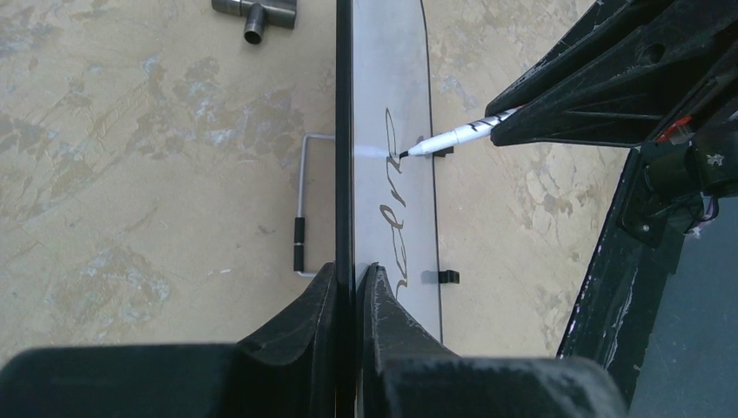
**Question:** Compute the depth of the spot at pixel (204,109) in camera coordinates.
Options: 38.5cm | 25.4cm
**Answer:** 38.5cm

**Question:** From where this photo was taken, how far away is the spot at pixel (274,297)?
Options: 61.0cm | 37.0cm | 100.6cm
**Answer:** 37.0cm

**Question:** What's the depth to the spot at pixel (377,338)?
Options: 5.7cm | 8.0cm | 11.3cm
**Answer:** 8.0cm

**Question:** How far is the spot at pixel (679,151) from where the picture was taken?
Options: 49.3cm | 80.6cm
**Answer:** 49.3cm

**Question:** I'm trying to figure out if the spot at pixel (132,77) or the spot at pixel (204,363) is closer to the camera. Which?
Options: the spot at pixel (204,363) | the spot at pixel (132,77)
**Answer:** the spot at pixel (204,363)

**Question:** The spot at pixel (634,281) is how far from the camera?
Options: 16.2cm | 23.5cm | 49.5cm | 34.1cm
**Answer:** 49.5cm

